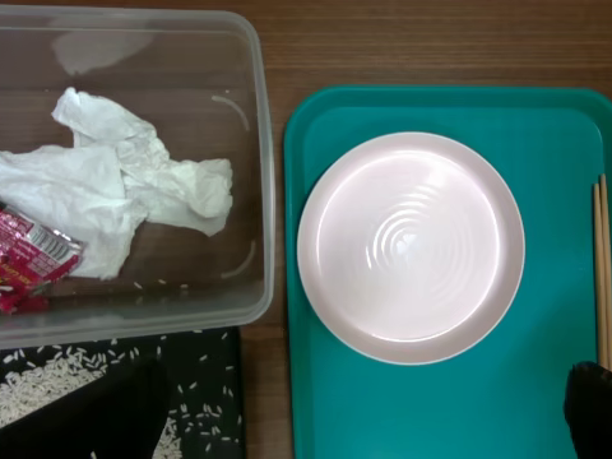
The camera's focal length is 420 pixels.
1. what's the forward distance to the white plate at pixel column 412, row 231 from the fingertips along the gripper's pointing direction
24.2 cm
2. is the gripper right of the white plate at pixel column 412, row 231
Nope
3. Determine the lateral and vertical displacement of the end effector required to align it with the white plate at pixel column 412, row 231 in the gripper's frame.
Right by 3.6 cm / down by 8.1 cm
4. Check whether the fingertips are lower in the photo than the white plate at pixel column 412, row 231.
Yep
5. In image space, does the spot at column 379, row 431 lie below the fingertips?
Yep
